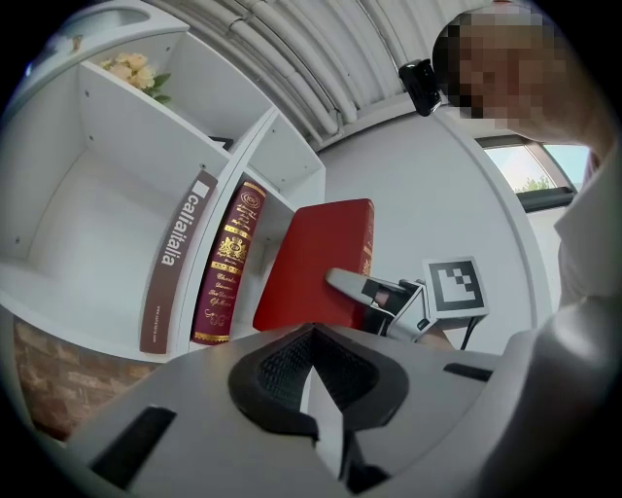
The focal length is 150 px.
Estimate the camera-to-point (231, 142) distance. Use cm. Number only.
37.0
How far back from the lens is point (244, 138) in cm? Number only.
25.7
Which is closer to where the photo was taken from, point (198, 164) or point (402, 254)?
point (198, 164)
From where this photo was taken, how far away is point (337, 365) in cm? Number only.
7.6
